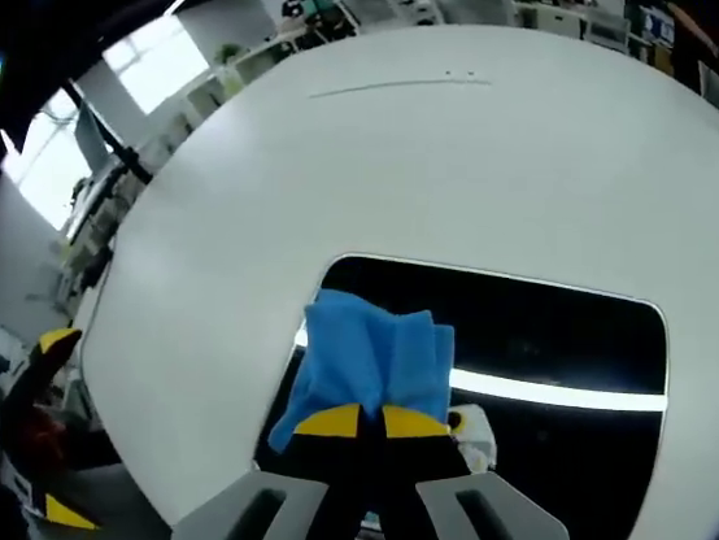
**From where the camera sits, does point (548, 187) lie nearer than point (343, 57)? Reply YES or NO.**
YES

**What is the distance between the camera and point (357, 70), in mm? Number only.**
417

**How far off is point (264, 142) from point (357, 70), in mm? Number only.**
245

**Camera-to-point (317, 200) range, in mm? Number only.**
230

**how far away is point (299, 242) from the camera in this shot
Use mm. Number only.**
209

